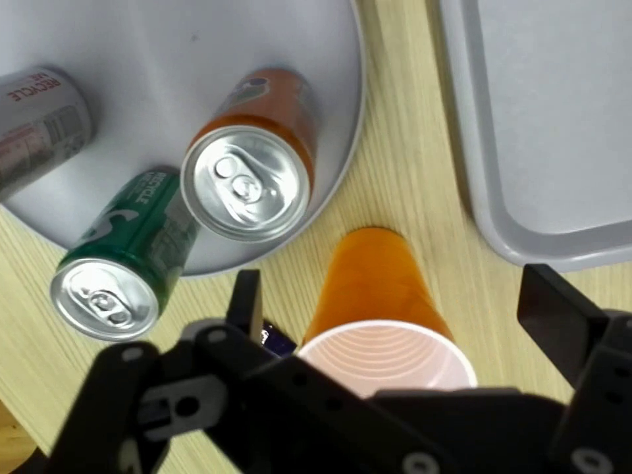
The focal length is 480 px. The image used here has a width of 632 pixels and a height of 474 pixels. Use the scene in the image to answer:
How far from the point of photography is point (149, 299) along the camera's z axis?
9.19 inches

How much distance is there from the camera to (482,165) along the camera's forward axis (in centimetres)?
28.2

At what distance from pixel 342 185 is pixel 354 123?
0.05 meters

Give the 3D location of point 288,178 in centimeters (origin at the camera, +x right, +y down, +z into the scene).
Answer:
(-1.1, -2.4, 19.6)

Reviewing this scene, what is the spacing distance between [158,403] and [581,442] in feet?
0.25

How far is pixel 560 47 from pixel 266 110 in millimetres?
170

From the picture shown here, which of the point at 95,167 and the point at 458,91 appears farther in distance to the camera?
the point at 95,167

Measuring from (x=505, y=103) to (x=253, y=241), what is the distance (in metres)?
0.17

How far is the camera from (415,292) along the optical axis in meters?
0.26

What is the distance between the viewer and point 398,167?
30.4cm

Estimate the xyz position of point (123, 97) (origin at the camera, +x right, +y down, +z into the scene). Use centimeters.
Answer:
(-11.7, -8.5, 28.7)

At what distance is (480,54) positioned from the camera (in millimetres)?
262

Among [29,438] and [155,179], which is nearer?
[155,179]

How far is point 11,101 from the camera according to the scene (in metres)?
0.23

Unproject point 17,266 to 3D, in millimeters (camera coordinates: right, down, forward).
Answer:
(-229, 23, 362)

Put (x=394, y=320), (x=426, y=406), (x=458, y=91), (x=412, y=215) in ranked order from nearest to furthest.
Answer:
(x=426, y=406), (x=394, y=320), (x=458, y=91), (x=412, y=215)

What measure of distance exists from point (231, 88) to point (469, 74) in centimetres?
13.4

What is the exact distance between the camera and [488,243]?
310mm

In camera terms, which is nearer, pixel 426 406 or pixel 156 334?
pixel 426 406

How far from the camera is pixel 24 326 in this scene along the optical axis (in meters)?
0.39

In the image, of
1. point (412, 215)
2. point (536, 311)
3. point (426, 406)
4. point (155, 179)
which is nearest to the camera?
point (426, 406)

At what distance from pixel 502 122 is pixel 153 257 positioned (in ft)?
0.69

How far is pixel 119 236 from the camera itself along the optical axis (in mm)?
236
